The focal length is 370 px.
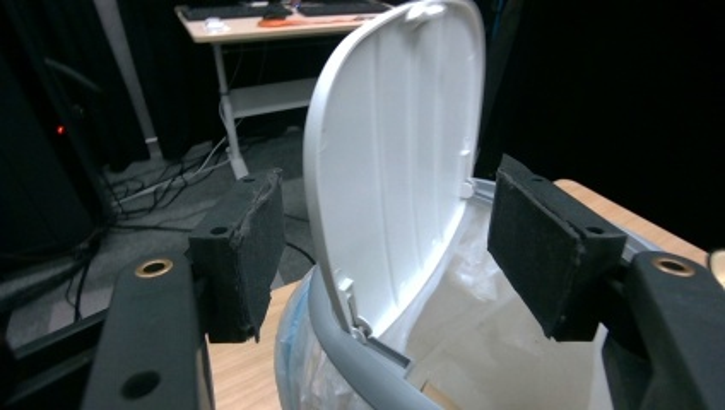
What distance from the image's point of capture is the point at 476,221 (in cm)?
27.9

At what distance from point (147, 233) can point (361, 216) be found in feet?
5.40

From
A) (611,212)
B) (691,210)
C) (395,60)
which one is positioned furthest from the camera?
(691,210)

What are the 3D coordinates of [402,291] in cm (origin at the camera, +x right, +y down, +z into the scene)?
(2.3, 4.9, 21.2)

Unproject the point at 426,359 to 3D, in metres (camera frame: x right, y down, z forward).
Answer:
(0.059, 0.142, 0.340)

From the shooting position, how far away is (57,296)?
126.6 cm

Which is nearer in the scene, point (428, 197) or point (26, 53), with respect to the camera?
point (428, 197)

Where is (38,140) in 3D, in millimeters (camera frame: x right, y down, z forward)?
(-988, -197, 1121)

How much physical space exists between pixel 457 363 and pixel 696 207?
3.506 ft

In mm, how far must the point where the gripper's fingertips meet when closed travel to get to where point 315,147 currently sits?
27

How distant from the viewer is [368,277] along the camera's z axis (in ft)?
0.58

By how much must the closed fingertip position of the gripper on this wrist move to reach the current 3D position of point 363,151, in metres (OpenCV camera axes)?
(-0.004, -0.018, 0.046)

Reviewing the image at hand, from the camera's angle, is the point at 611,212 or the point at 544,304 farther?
the point at 611,212

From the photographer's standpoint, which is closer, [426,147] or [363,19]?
[426,147]

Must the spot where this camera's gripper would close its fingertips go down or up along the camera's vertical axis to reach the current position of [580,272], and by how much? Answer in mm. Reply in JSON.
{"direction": "down", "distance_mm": 18}

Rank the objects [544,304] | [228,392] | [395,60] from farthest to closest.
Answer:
[228,392] > [395,60] > [544,304]

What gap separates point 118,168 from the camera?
1921 millimetres

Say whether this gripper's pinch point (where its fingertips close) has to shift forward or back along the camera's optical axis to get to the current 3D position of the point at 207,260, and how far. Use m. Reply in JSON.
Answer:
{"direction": "back", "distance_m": 0.033}

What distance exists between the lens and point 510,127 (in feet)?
5.39

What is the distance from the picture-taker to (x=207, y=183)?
186.3cm

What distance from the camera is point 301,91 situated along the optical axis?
207.0 centimetres

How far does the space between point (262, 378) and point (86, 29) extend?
1.88 m

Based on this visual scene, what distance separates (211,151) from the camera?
2080 mm

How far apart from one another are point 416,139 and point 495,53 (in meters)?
1.48

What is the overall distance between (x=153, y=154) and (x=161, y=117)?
260 millimetres

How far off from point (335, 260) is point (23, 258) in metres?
1.58

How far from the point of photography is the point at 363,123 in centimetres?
14.9
